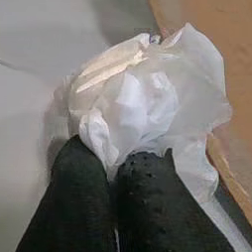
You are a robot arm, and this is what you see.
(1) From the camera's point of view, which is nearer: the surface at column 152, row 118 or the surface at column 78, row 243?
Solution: surface at column 78, row 243
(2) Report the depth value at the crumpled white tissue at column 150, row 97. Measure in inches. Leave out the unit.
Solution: 4
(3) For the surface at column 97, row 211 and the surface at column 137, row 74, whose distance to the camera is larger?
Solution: surface at column 137, row 74
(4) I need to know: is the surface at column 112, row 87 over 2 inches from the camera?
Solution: Yes
